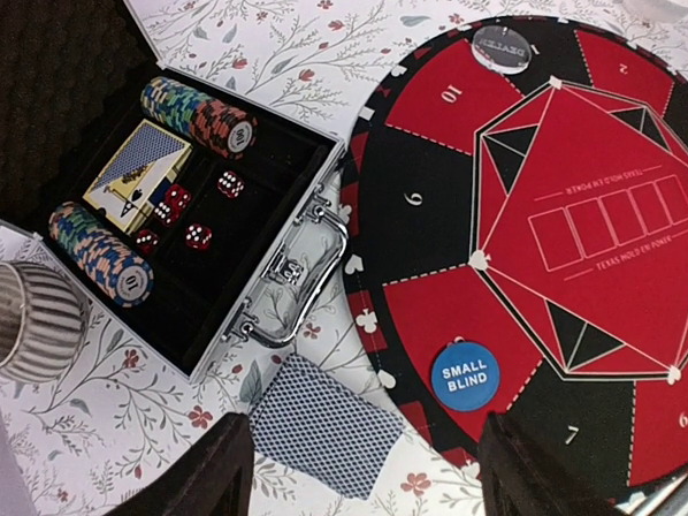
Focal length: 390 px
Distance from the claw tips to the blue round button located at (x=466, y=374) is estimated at 0.18 m.
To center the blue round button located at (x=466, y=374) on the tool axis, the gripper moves 0.07 m right and 0.11 m down.
